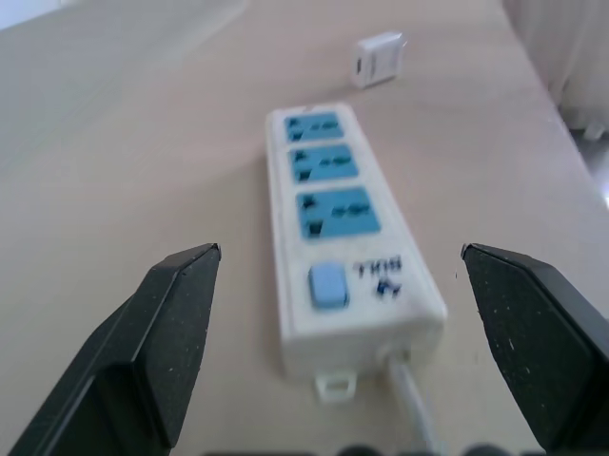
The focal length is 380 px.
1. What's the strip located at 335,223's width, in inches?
Around 2.2 in across.
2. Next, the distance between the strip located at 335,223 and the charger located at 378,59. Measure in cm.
roughly 19.8 cm
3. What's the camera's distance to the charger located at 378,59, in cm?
29.6 cm.
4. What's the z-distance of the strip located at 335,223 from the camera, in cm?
Around 15.7 cm.
